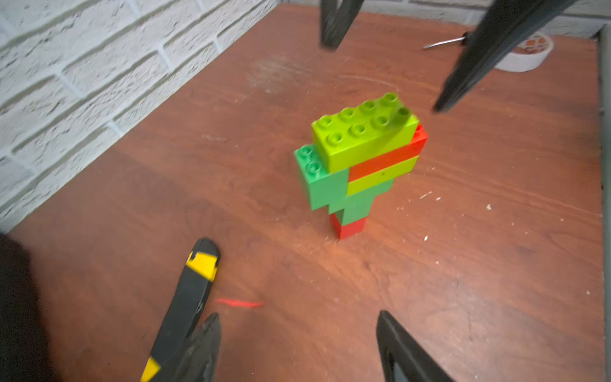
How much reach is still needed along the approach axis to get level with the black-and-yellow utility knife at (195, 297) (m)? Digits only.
0.103

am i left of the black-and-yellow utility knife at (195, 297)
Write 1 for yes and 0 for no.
0

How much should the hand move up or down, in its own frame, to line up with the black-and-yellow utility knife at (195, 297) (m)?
0.113 down

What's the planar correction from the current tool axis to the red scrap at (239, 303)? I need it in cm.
7.0 to the left, 12.4 down

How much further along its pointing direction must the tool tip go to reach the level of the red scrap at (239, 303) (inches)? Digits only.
4.1

